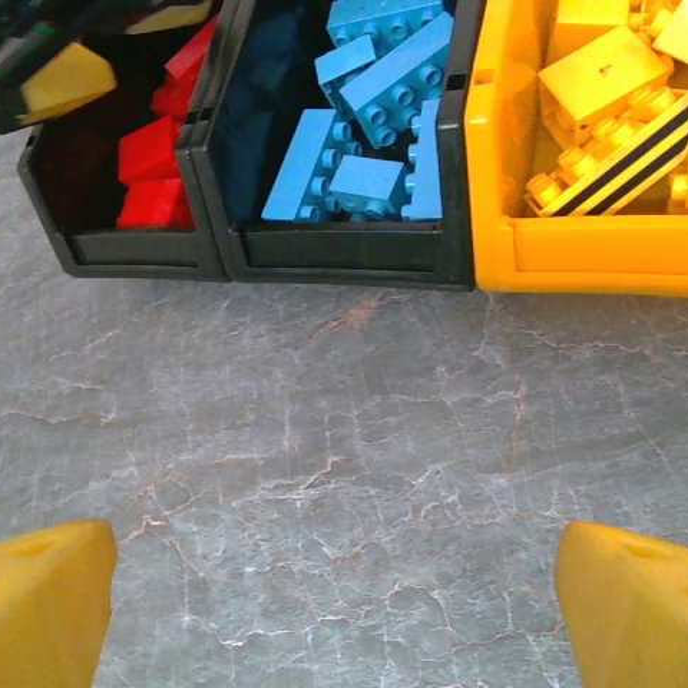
How far is the blue studded plastic bricks near <373, 93> from the end effector fingertips?
[1] 235 mm [2] 159 mm
=> [1] 235 mm
Say whether the black-striped brick near <622, 142> is less than 78 mm from the pincer tips.
[1] No [2] Yes
=> [1] No
What's the spacing between the jaw tips and the orange-yellow plastic bricks near <602, 79>?
[1] 217 mm [2] 413 mm
=> [1] 217 mm
Along the tool's pointing axis, how far past the tip is the orange-yellow plastic bin near <631, 261>?
[1] 115 mm [2] 433 mm [3] 223 mm
=> [1] 115 mm
Compute the up-down displacement of the orange-yellow plastic bin near <631, 261> from the gripper's pointing axis in the tool frame. I need it in millimeters.
=> Up: 13 mm
do i go right to grab the orange-yellow plastic bin near <631, 261>?
[1] No [2] Yes
=> [2] Yes
